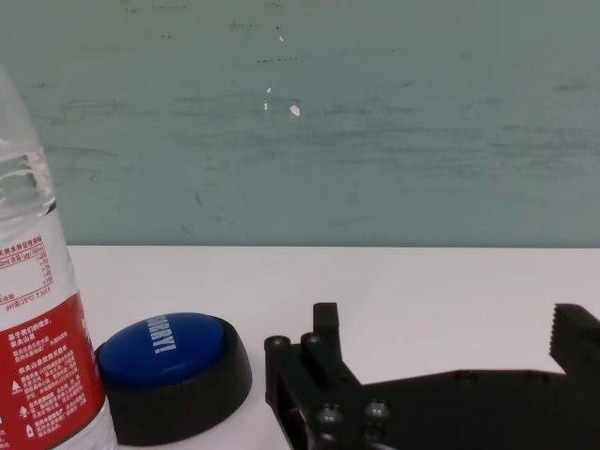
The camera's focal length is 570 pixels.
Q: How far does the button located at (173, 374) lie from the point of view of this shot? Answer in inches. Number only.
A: 11
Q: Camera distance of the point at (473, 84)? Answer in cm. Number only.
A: 44
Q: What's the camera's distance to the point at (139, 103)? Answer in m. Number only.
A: 0.52
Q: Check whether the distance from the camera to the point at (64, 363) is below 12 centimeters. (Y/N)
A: N
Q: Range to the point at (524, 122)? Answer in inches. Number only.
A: 17
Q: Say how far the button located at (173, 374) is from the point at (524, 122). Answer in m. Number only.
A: 0.32
